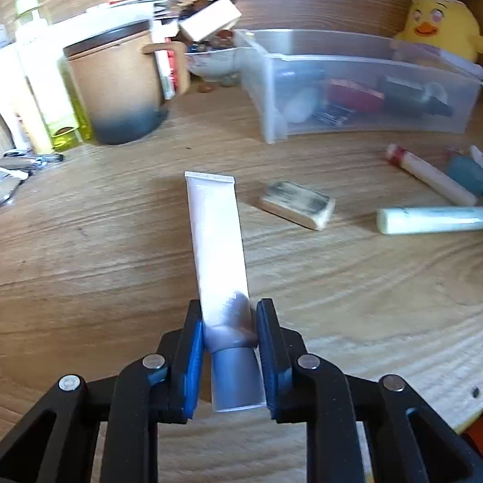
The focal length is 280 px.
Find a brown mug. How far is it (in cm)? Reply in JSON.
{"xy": [114, 69], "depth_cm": 19.6}
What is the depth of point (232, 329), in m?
0.10
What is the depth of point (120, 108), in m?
0.23
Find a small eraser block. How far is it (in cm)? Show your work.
Pixel: (296, 203)
Endpoints: (266, 191), (330, 216)
Apparent size = sqrt((330 - 266)**2 + (216 - 191)**2) = 69 px
Actual size ~ 4.2 cm
Distance from the camera = focal length * actual size / apparent size = 280 * 4.2 / 69 = 17.0 cm
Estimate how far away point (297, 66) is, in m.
0.18
